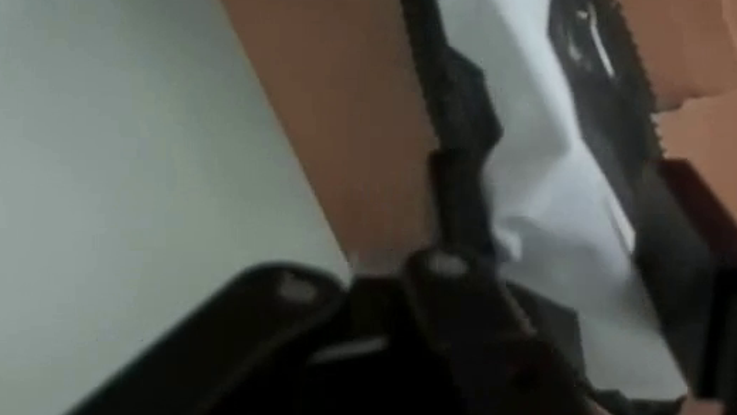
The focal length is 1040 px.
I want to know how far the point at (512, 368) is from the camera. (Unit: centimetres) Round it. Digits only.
10
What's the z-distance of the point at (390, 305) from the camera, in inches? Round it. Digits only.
5
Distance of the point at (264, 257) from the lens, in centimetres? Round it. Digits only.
43
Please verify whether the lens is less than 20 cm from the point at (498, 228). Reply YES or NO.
YES.
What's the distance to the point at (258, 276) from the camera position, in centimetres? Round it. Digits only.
12
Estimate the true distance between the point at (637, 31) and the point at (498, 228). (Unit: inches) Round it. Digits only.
2
